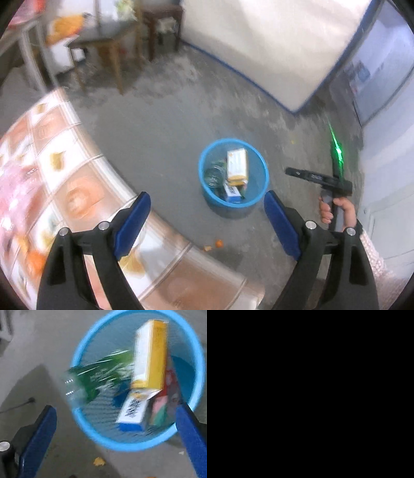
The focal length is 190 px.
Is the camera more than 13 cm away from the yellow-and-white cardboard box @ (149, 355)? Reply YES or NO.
YES
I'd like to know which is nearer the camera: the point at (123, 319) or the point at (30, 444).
point at (30, 444)
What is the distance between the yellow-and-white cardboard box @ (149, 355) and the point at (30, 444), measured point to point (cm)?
24.9
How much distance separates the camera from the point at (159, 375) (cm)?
29.5
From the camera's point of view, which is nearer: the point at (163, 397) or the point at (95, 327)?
point at (163, 397)
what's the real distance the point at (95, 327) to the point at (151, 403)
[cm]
18.2
